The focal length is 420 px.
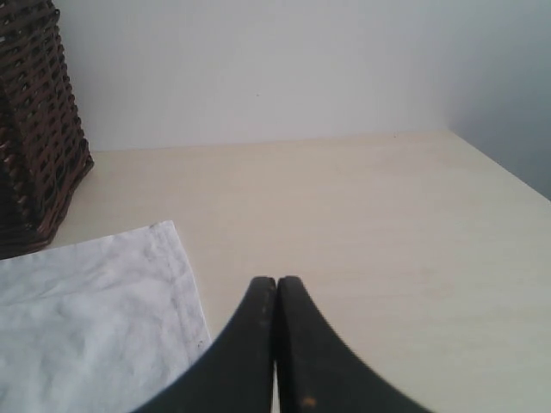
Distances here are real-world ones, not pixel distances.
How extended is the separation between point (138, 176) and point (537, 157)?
2.249ft

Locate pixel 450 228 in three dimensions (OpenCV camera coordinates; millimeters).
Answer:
(197, 42, 476)

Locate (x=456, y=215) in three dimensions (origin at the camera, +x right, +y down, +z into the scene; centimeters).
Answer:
(21.3, 2.9, 49.8)

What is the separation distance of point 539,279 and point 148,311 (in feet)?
1.19

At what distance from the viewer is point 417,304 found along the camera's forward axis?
1.235ft

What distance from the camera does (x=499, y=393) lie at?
0.993 ft

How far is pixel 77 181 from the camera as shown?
0.51 meters

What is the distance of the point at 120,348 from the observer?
1.075 feet

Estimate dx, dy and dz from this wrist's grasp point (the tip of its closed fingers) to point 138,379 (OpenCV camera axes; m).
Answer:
(-0.096, 0.103, 0.185)

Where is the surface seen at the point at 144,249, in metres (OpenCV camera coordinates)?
(-0.134, 0.060, 0.437)

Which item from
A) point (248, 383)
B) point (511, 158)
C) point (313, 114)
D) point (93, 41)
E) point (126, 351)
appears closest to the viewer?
point (248, 383)

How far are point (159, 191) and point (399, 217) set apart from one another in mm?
295

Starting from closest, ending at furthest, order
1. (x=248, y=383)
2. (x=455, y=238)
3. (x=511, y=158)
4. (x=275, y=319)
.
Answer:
(x=248, y=383), (x=275, y=319), (x=455, y=238), (x=511, y=158)

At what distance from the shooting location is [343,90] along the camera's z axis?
2.087 ft

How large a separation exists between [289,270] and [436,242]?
0.540 feet

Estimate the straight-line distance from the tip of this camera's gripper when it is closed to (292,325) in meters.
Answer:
0.03

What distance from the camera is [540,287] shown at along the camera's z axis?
1.300 feet

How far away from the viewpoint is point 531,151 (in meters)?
0.76

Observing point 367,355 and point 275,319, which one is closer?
point 275,319

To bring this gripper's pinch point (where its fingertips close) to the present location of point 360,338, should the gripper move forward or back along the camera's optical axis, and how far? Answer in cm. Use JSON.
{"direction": "forward", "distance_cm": 22.3}

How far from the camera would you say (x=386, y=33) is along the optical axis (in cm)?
59.4

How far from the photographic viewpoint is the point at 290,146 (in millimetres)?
661

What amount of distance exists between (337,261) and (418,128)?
0.37 meters

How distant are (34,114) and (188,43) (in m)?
0.23

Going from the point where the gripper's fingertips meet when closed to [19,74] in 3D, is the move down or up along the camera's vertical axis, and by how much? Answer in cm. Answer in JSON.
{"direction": "up", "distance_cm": 13.4}

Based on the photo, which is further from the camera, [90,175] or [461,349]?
[90,175]

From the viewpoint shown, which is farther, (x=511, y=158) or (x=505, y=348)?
(x=511, y=158)
